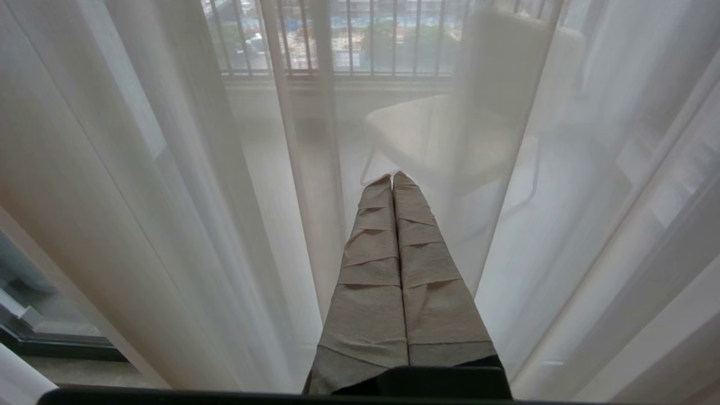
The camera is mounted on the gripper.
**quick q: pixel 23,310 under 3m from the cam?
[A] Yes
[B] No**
A

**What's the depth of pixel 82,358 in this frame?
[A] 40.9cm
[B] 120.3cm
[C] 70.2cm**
B

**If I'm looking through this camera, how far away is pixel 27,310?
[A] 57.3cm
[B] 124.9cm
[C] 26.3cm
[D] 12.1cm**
B

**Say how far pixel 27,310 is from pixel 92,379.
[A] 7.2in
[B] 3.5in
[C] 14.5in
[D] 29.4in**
C

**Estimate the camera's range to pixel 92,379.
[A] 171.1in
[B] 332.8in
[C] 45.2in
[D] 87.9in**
C

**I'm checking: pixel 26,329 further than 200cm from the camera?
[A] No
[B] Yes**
A

